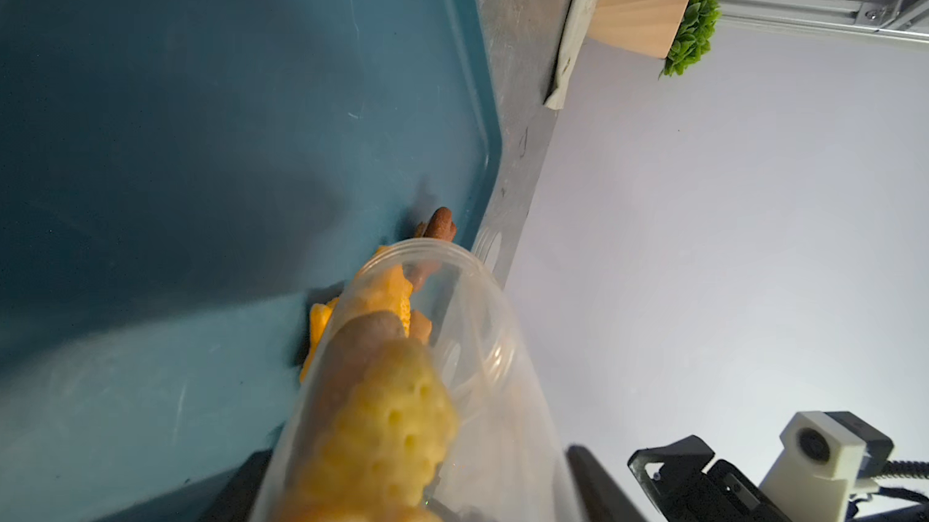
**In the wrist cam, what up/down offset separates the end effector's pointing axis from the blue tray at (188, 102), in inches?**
2.8 inches up

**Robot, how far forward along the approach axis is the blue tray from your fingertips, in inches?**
approximately 1.3 inches

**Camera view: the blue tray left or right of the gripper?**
left

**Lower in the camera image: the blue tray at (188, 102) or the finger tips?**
the finger tips

